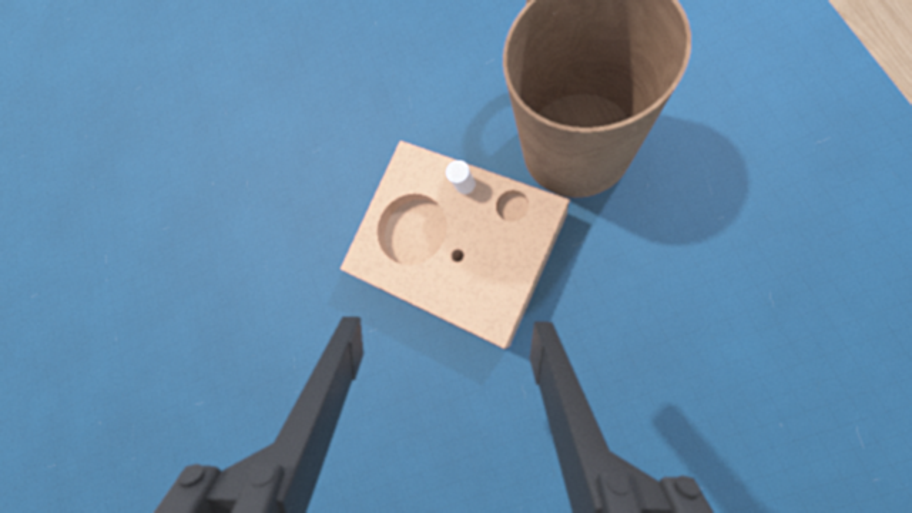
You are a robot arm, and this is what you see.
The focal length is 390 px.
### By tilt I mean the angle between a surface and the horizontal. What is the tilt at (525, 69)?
88 degrees

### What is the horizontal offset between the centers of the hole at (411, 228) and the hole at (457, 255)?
3.8 centimetres

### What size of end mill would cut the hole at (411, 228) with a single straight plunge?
5.0 centimetres

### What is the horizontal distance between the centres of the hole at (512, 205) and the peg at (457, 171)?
3.5 centimetres

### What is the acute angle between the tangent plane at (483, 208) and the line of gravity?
90 degrees

